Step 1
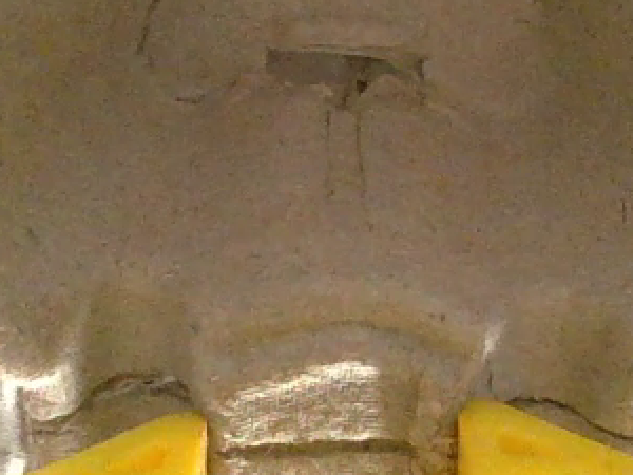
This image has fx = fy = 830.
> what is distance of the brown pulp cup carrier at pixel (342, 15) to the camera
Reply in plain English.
It's roughly 11.7 centimetres from the lens.
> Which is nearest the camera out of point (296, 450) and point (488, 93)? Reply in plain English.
Pretty sure it's point (296, 450).
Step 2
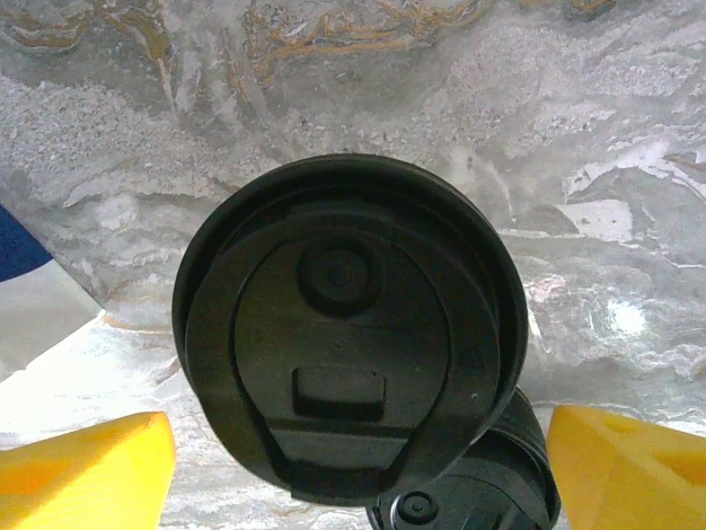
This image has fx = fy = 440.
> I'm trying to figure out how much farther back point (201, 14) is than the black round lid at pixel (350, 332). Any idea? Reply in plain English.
Point (201, 14) is farther by 9.2 centimetres.
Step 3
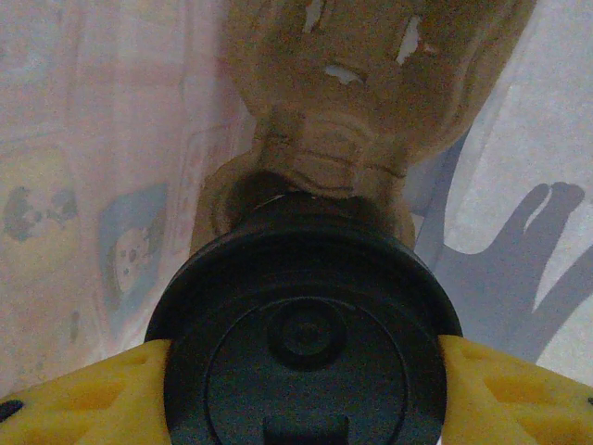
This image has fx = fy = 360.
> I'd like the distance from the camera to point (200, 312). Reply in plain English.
It's 7.7 centimetres away.
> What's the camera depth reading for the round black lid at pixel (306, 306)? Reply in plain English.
That's 7.7 centimetres.
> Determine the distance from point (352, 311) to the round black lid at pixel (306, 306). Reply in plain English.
Estimated: 1.0 centimetres.
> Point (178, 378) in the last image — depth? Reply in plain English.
That's 7.8 centimetres.
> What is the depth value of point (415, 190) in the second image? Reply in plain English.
Its depth is about 9.7 centimetres.
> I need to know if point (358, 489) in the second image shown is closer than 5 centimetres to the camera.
no
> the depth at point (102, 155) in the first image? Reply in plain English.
Approximately 10.0 centimetres.
